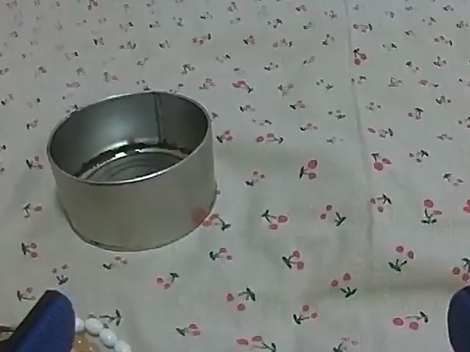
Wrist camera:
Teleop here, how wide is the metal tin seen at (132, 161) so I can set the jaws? 8.8 cm.
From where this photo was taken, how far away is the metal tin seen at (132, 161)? 29.9 cm.
